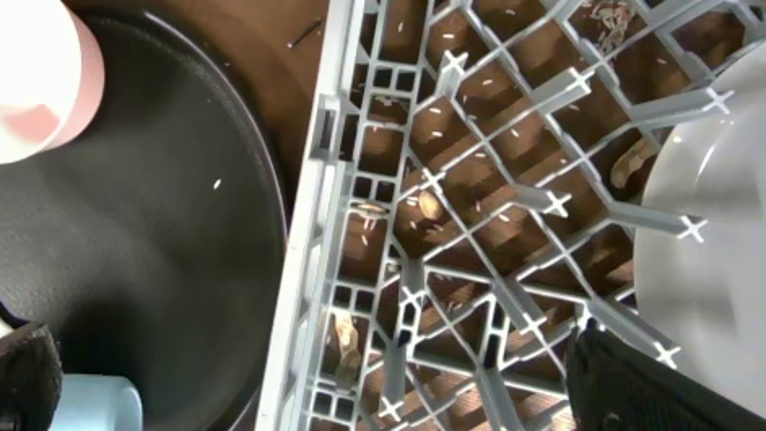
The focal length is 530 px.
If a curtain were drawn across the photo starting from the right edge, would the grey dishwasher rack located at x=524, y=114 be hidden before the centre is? yes
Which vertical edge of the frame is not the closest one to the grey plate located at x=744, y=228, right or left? left
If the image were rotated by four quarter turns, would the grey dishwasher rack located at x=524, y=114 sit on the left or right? right
